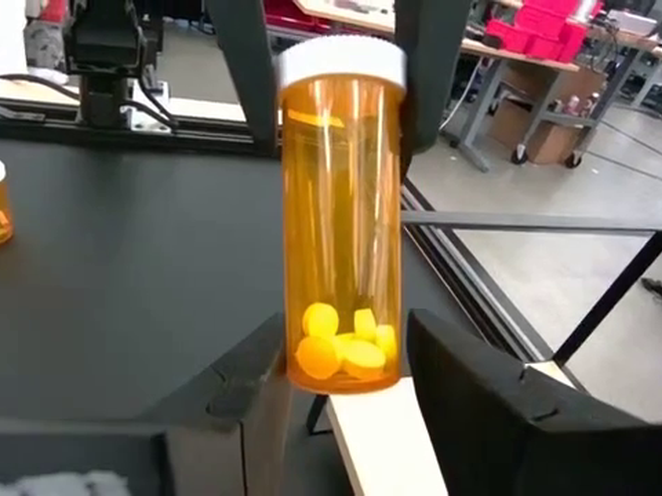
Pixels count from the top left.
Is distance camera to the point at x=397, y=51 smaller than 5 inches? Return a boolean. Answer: true
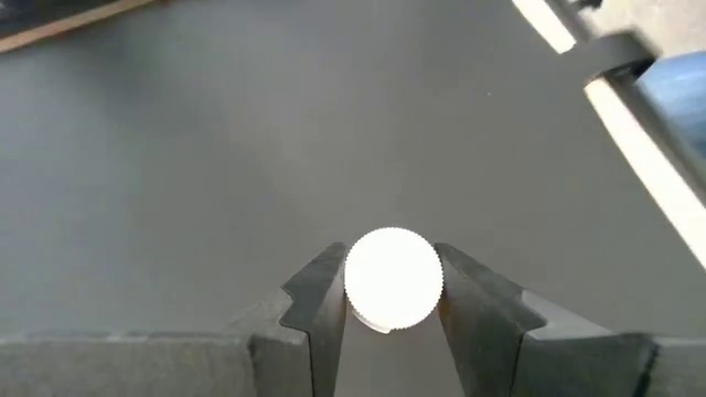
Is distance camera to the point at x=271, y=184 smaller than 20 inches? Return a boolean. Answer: true
